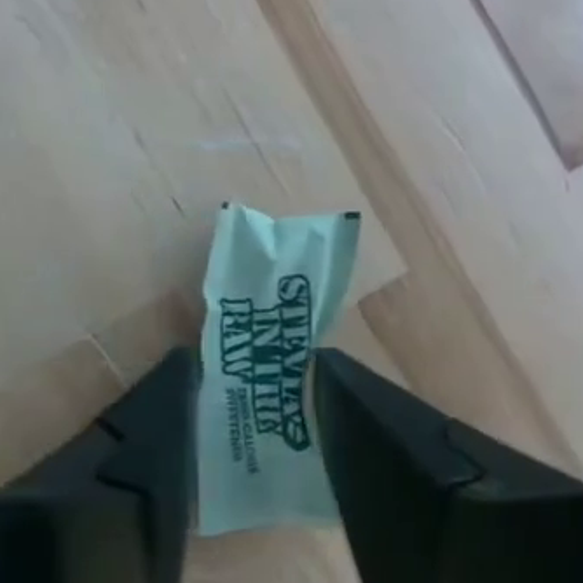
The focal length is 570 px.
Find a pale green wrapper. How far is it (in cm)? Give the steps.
Pixel: (281, 259)
Edges: (262, 527), (284, 218)
Apparent span = √((284 − 262)² + (527 − 218)²) = 310 px
Physical span ≈ 5.3 cm
Distance from the camera = focal length × physical span / apparent span = 570 × 5.3 / 310 = 9.7 cm
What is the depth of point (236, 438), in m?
0.096
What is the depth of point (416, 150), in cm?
11.5
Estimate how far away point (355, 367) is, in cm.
9.7
